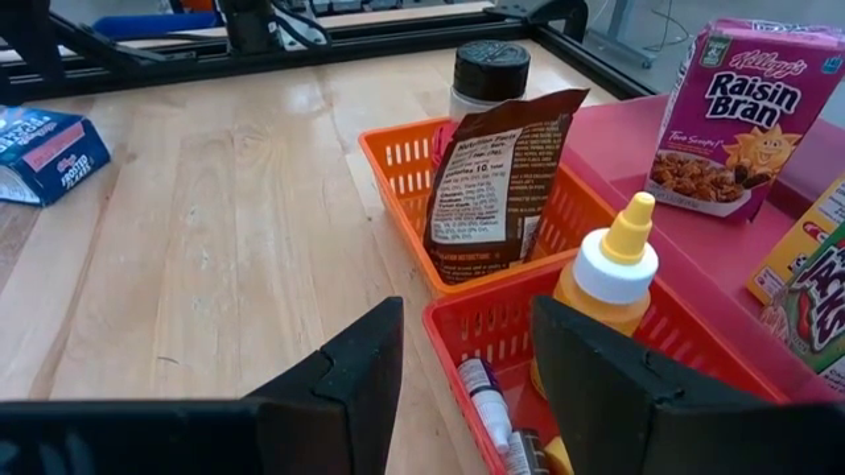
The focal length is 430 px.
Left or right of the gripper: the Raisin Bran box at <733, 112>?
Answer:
right
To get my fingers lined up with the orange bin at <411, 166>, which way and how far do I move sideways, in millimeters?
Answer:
20 mm to the left
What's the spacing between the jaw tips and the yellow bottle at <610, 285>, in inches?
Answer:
about 2.7 in
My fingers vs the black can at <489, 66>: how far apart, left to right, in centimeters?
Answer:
2.6 cm to the right
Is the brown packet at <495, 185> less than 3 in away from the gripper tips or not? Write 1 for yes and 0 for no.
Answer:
0
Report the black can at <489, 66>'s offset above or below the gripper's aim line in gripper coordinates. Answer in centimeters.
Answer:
6.2 cm up
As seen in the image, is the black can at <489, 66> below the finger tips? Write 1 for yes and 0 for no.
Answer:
0
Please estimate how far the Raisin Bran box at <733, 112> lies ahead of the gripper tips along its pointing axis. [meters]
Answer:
about 0.179 m
